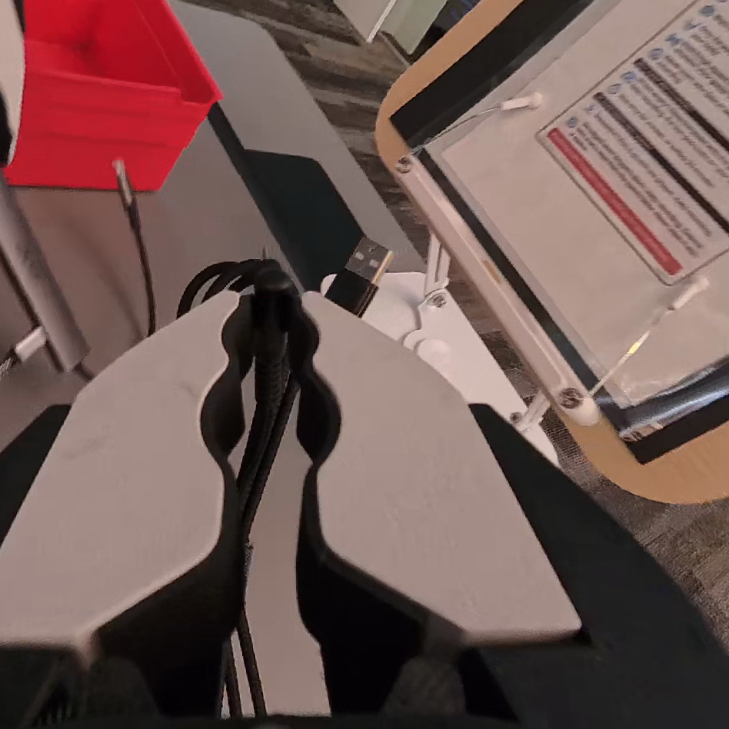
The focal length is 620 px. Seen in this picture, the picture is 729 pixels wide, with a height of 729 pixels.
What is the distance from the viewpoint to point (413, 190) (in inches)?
16.76

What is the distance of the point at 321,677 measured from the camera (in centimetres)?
33.8

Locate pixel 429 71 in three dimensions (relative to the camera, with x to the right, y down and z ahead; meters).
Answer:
(0.040, -0.216, 0.452)

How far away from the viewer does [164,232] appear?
1.519 feet

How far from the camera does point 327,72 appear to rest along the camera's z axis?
2.721 metres

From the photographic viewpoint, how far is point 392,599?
70 mm

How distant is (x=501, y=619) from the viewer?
0.069 m

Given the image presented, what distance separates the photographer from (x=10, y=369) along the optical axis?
0.326 m

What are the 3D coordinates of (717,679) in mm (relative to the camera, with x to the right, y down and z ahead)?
(33, 30, 67)

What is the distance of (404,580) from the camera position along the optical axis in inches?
2.82

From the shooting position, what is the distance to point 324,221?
0.597m
